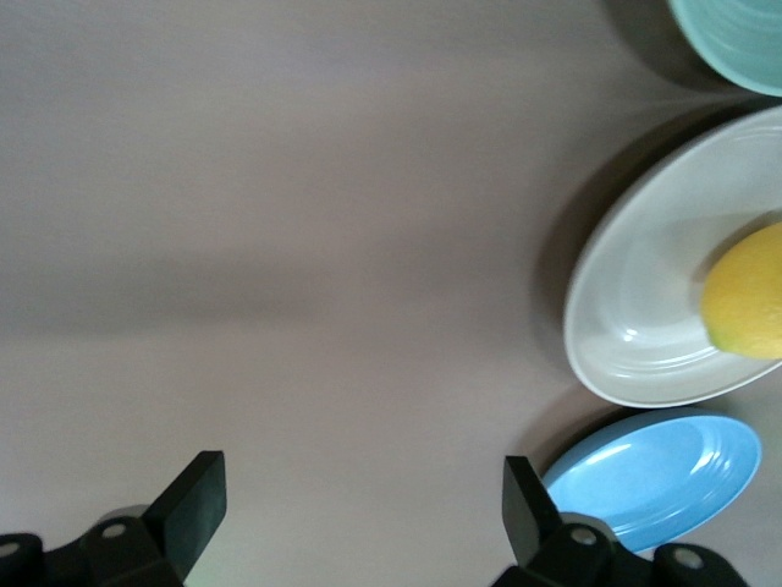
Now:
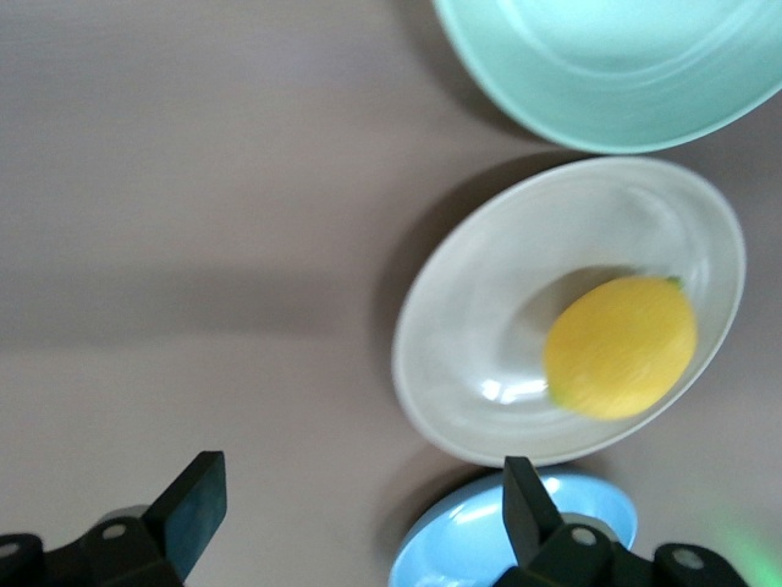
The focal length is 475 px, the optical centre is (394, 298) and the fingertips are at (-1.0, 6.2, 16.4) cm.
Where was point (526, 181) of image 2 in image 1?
[713, 132]
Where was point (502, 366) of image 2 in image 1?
[651, 313]
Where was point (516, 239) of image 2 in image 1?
[685, 190]
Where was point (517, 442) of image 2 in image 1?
[657, 384]
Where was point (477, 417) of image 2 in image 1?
[623, 363]
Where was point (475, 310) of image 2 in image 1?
[632, 261]
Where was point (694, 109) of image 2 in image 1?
out of view
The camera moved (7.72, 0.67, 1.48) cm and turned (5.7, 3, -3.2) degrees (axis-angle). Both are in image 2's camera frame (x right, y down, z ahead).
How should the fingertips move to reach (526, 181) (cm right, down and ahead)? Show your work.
Match in image 1: (713, 132)
Lens distortion: small
Without the rotation = (713, 132) rotated by (-5.7, -3, 3.2) degrees = (677, 204)
Parallax in x = 677 - 526 = 151 px
Pixels from centre = 677 - 394 = 283 px
Depth = (focal length × move right - pixels from centre × move ahead) / parallax = (475 × 7.72 - 283 × 1.48) / 151 = (3667 - 418.84) / 151 = 3248.16 / 151 = 21.5 cm
Right of the camera = (x - centre x) × depth / focal length = (526 - 394) × 21.5 / 475 = 6.0 cm
Down from the camera = (y - centre y) × depth / focal length = (181 - 298) × 21.5 / 475 = -5.3 cm
From the fingertips = (right, down, depth) - fingertips = (6.0, -5.3, 21.5) - (-1.0, 6.2, 16.4) = (7.0, -11.5, 5.1) cm
Would closing now pinch that exact spot? no
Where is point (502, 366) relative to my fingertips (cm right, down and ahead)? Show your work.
Match in image 1: (651, 313)
Lens distortion: small
Without the rotation = (651, 313) rotated by (-5.7, -3, 3.2) degrees = (619, 373)
Parallax in x = 619 - 502 = 117 px
Pixels from centre = 619 - 394 = 225 px
Depth = (focal length × move right - pixels from centre × move ahead) / parallax = (475 × 7.72 - 225 × 1.48) / 117 = (3667 - 333) / 117 = 3334 / 117 = 28.5 cm
Right of the camera = (x - centre x) × depth / focal length = (502 - 394) × 28.5 / 475 = 6.5 cm
Down from the camera = (y - centre y) × depth / focal length = (366 - 298) × 28.5 / 475 = 4.1 cm
From the fingertips = (right, down, depth) - fingertips = (6.5, 4.1, 28.5) - (-1.0, 6.2, 16.4) = (7.5, -2.1, 12.1) cm
Would closing now pinch that exact spot? no
